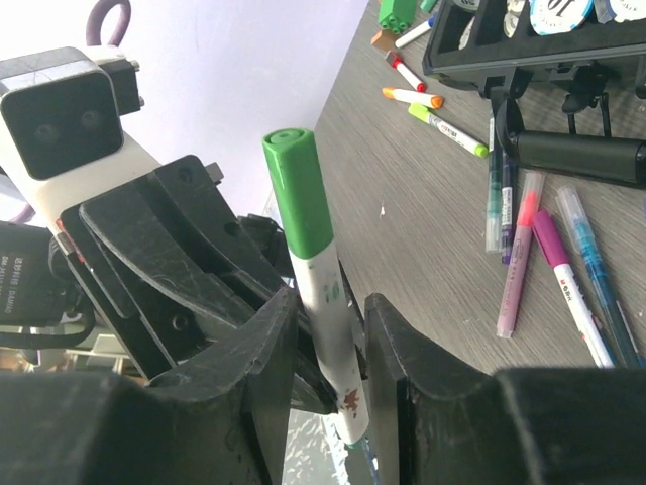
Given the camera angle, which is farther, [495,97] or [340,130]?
[340,130]

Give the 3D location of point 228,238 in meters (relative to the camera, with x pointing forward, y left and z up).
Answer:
(0.182, 0.039, 0.001)

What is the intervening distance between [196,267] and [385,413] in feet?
0.356

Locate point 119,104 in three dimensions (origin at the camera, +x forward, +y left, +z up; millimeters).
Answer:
(196, 90, 61)

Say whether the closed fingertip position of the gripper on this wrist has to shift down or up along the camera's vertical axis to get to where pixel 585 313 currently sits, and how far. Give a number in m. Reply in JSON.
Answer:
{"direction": "down", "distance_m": 0.022}

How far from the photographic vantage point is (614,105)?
260 millimetres

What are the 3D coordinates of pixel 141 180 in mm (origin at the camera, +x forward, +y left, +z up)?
(186, 76, 26)

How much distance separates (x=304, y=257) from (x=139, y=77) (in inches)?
29.28

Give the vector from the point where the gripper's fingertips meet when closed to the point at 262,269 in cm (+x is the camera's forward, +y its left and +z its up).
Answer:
(2.7, 2.6, 0.9)

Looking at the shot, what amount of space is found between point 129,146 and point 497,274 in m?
0.264

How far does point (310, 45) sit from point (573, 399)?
0.817 metres

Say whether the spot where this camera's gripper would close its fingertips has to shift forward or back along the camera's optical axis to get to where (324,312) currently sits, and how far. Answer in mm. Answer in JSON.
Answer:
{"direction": "back", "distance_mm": 19}

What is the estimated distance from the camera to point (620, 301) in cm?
24.2

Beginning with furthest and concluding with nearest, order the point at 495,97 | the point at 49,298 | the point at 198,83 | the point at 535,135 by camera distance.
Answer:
the point at 198,83 → the point at 495,97 → the point at 535,135 → the point at 49,298

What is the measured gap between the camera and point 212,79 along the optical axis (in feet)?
2.508

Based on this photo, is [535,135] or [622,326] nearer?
[622,326]

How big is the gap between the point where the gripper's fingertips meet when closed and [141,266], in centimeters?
7.2

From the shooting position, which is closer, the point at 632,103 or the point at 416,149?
the point at 632,103

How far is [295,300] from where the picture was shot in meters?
0.134

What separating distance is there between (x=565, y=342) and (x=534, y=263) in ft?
0.191

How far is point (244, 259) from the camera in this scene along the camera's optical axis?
0.177 metres

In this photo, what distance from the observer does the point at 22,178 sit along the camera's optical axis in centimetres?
18.4

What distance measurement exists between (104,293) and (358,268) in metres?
0.367

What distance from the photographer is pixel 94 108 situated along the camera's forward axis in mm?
182

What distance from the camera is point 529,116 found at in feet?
1.083

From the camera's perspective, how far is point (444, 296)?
377mm

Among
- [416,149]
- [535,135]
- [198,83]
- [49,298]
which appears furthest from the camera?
[198,83]
